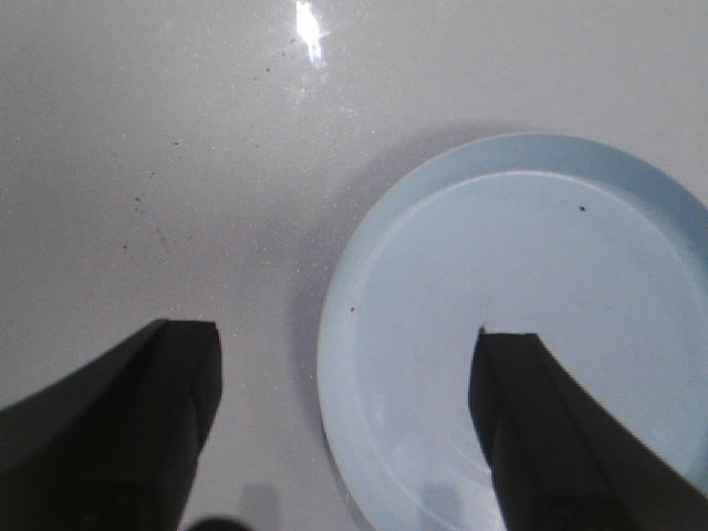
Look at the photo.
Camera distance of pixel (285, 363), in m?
Around 0.231 meters.

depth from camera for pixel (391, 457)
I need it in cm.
Around 22.8 centimeters.

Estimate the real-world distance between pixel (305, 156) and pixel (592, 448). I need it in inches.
Around 7.5 inches.

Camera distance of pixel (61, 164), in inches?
Around 9.4 inches.

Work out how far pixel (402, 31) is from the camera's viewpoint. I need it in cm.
Around 25.7 centimeters.

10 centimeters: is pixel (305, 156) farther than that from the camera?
Yep.

